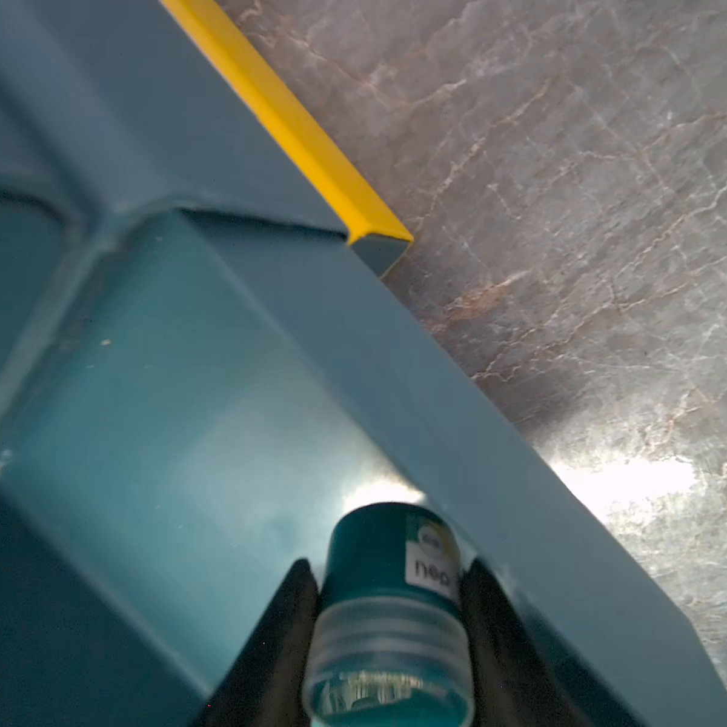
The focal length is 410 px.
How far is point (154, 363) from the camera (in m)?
0.141
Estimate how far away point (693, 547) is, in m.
0.178
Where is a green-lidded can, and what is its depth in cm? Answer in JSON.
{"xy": [386, 675], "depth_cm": 5.9}
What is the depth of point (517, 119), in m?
0.166
